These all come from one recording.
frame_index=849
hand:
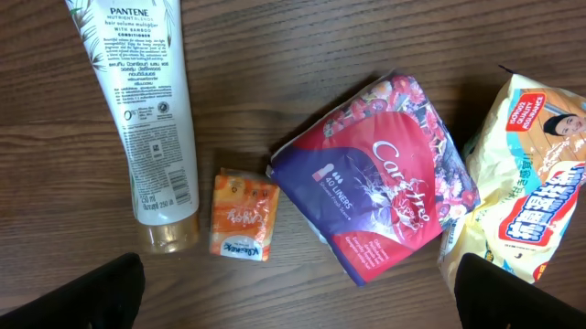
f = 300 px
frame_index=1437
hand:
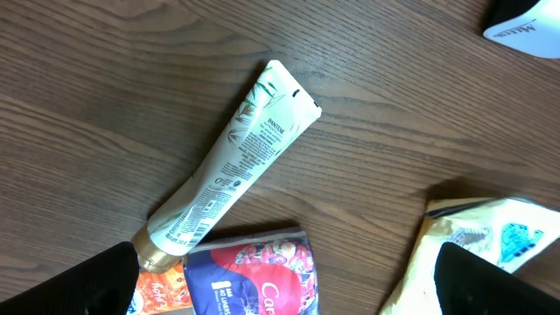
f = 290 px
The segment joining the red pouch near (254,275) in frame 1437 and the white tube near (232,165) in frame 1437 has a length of 4.0 inches.
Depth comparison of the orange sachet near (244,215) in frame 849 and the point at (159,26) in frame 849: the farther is the orange sachet near (244,215) in frame 849.
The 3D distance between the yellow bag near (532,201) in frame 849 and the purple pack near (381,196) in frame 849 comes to 5.3 inches.
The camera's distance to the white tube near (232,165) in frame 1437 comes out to 9.2 inches.
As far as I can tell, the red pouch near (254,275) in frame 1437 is 10.0 inches from the camera.
